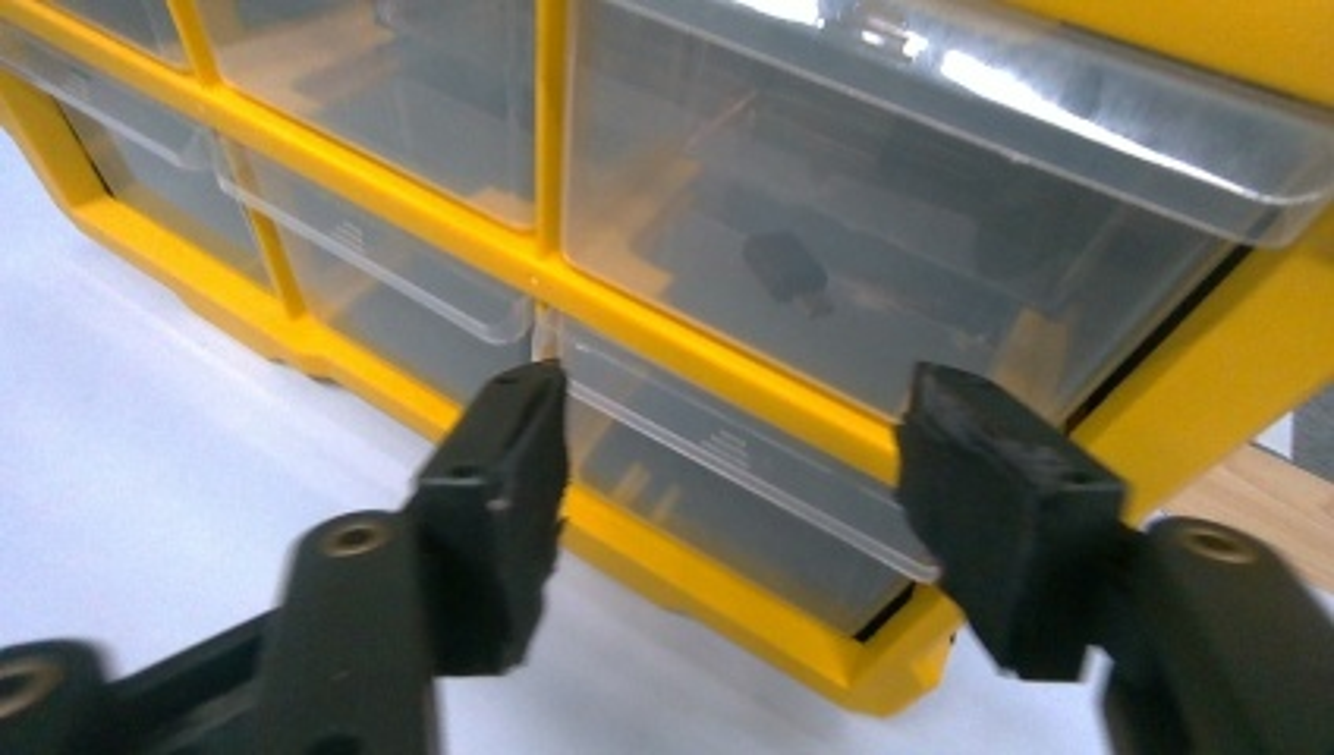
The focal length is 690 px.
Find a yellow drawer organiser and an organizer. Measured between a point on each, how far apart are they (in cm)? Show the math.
Yellow drawer organiser: at (678, 92), depth ≈ 12.5 cm
Organizer: at (895, 184), depth ≈ 11.5 cm
Gap across the image ≈ 4.1 cm
Depth gap = 12.5 − 11.5 = 1.0 cm
Distance = √(gap across the image² + depth gap²) = √(4.1² + 1.0²) = 4.2 cm
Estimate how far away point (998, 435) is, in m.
0.080
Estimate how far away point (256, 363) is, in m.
0.283
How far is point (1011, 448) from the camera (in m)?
0.077
